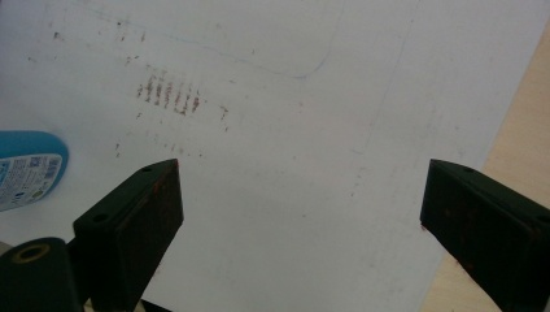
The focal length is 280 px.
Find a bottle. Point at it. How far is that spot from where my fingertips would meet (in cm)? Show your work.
Where the fingertips would meet: pixel (297, 172), depth ≈ 11.2 cm
Bottle: pixel (33, 150), depth ≈ 28.1 cm
Forward = object depth − fingertip depth = 28.1 − 11.2 = 16.9 cm
Right of the fingertips ≈ -25.1 cm
Down from the fingertips ≈ -1.2 cm
Distance = √(forward² + right² + down²) = √(16.9² + (-25.1)² + (-1.2)²) = 30.3 cm
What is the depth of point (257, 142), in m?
0.307
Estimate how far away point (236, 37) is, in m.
0.304
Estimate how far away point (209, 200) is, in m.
0.315
